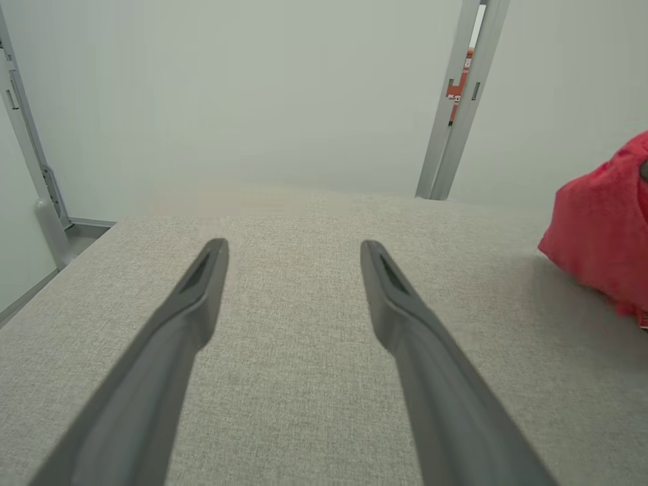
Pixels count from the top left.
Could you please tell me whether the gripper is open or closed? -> Open
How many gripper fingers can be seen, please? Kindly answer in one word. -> Two
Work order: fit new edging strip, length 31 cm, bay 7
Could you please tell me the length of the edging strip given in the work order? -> 31 cm
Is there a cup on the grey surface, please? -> No, there is no cup on the surface.
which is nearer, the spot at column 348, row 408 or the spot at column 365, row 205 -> The spot at column 348, row 408.
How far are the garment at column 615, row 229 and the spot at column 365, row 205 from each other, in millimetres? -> 256mm.
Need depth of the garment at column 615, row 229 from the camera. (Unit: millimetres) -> 259mm.
